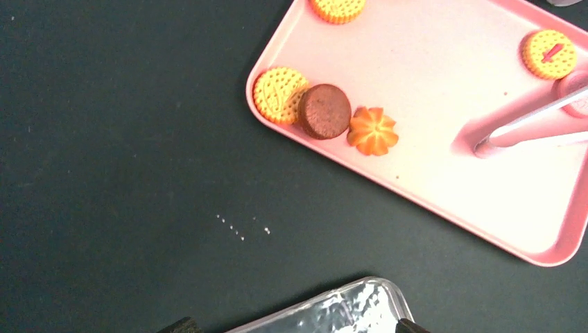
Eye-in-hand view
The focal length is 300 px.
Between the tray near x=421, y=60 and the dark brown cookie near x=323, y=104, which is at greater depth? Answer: the tray
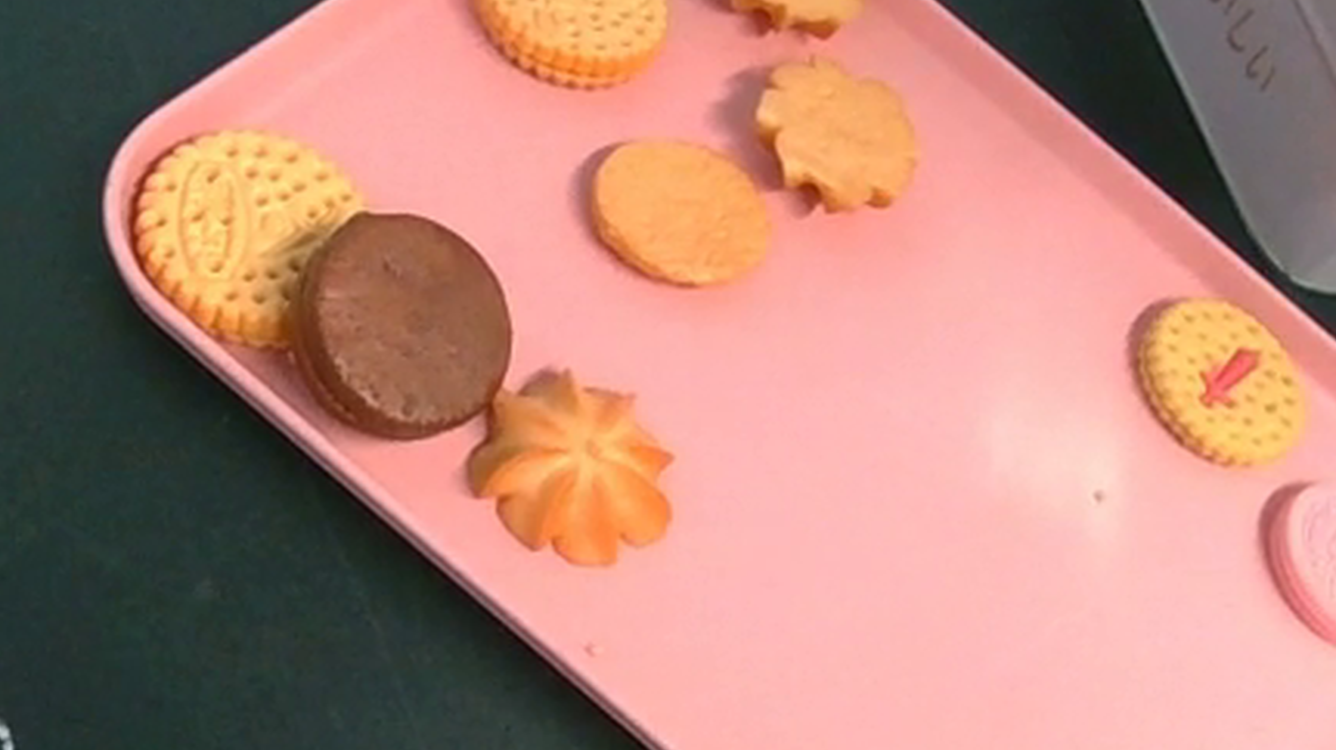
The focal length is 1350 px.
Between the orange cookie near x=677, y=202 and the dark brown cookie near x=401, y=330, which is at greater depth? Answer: the orange cookie
